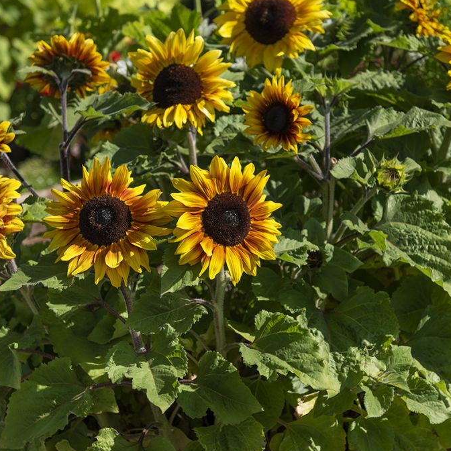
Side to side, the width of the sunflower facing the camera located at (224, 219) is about 0.125 meters.
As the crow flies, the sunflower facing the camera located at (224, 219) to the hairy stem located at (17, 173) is 0.345 meters.
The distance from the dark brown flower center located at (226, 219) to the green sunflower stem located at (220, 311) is 0.167 meters.
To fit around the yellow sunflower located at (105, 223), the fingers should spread 0.129 meters.
